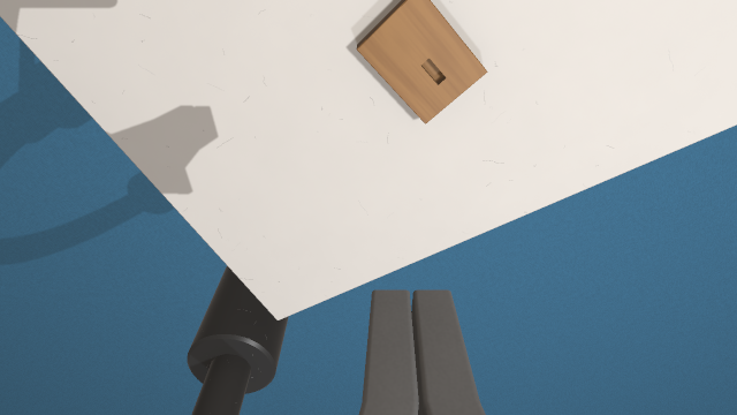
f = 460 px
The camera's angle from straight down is 31°.
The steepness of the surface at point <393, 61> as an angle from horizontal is 0°.
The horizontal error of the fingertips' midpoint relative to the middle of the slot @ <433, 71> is 3.0 centimetres.
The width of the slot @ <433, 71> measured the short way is 0.7 centimetres.
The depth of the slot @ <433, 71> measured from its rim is 0.7 centimetres.
